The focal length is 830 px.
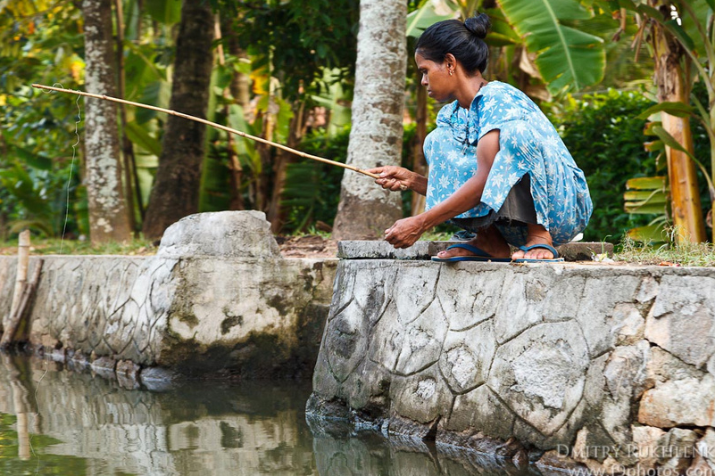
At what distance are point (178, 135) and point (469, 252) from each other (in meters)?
6.05

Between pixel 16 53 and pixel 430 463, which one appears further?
pixel 16 53

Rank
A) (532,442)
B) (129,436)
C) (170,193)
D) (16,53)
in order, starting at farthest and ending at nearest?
1. (16,53)
2. (170,193)
3. (129,436)
4. (532,442)

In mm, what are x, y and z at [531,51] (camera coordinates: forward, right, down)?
(6892, 1448, -1557)

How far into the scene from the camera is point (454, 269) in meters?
3.76

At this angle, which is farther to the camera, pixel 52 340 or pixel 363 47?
pixel 52 340

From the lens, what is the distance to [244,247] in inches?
227

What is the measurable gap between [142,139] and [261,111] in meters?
2.02

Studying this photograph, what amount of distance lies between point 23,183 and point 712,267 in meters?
11.1

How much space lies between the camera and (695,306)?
2885mm

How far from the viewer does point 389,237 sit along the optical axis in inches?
137

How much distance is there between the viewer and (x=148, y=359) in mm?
5782

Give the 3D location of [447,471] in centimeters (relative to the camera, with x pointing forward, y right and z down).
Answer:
(337, 36, 94)

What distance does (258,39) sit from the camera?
29.8 feet

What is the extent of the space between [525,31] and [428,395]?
4.08 meters

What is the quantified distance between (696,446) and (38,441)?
115 inches

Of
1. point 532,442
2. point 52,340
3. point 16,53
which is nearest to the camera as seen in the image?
point 532,442

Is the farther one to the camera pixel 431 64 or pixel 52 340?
pixel 52 340

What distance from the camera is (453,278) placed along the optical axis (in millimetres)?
3769

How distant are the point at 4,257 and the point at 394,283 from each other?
6.45 meters

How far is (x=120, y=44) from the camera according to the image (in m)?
10.8

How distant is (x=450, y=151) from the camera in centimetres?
365

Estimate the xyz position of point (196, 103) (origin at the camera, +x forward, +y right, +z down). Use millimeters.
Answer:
(9129, -1783, -1491)
